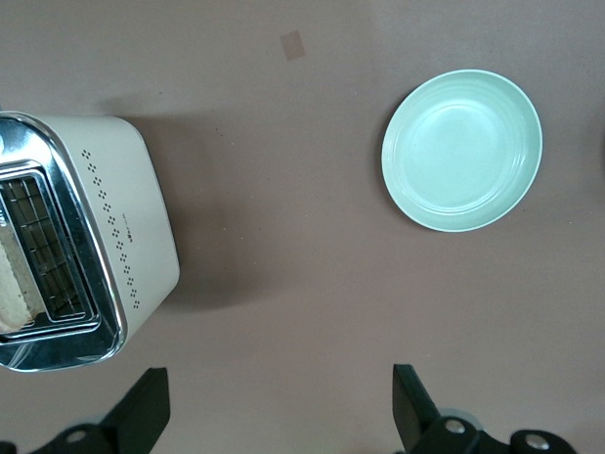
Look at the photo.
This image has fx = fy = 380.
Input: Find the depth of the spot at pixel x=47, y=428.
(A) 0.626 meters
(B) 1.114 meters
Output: A
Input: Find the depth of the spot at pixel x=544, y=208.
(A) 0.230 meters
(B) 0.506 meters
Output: B
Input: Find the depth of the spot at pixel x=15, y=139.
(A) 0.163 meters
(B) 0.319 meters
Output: B
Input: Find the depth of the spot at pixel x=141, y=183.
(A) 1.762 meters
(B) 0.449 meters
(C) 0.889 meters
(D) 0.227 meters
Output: B
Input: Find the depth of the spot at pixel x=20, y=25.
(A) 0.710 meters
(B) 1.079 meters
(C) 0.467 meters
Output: C
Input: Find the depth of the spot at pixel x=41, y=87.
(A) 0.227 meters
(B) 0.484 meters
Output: B
